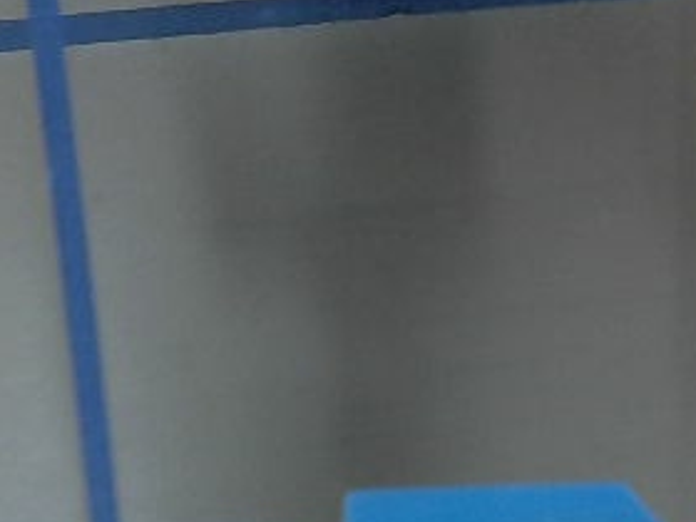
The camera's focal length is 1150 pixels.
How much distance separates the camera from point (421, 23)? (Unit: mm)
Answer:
~401 mm
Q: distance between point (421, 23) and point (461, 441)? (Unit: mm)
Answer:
~148 mm
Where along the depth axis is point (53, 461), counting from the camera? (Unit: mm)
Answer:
~393 mm
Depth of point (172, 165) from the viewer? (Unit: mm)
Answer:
~393 mm
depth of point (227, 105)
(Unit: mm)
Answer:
~394 mm
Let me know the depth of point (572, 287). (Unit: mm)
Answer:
~414 mm
